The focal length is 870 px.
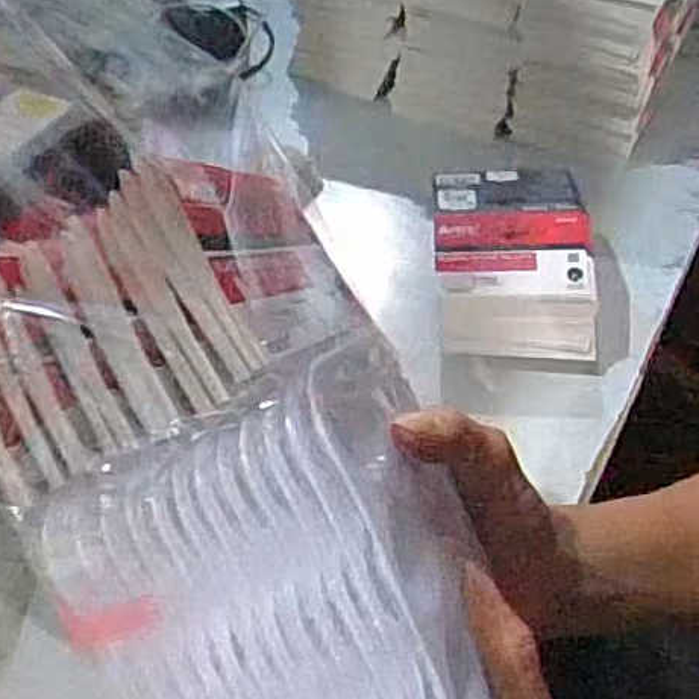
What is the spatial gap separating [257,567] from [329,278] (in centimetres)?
10.4

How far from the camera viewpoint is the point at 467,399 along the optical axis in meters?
0.583

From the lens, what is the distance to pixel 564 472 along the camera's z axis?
0.536 meters

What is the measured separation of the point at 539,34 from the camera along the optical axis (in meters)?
0.694

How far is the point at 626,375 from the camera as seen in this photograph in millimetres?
584

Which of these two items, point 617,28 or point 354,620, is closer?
point 354,620

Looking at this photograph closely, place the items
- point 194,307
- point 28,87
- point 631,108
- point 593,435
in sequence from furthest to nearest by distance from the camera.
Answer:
point 631,108
point 28,87
point 593,435
point 194,307

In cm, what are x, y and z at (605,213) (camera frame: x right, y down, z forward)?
(20.2, -10.7, 68.5)

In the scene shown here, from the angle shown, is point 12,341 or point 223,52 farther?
point 223,52

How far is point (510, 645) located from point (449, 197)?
1.301 ft

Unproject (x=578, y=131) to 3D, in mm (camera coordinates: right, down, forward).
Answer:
(190, -181, 724)

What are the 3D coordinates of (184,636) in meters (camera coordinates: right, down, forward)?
(-0.047, 0.081, 0.246)

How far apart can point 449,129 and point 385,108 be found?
0.070 meters

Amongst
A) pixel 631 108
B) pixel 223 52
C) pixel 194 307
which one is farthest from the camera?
pixel 223 52

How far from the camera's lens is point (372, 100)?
812 mm

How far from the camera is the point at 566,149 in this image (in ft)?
2.409

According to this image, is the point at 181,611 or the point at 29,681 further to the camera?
the point at 29,681

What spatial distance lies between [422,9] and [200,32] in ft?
0.759

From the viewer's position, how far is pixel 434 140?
0.776m

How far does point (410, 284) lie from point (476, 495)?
1.202 feet

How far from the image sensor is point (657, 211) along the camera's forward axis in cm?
69.1

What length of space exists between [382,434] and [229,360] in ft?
0.178

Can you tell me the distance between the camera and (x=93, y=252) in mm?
236
